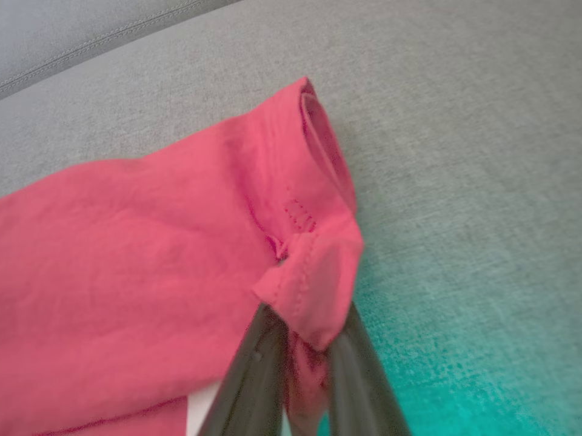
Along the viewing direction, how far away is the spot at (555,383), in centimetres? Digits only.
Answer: 7.3
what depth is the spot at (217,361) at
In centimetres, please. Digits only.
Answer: 8.4
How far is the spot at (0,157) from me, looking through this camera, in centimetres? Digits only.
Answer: 19.1
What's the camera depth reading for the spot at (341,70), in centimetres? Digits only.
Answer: 16.1
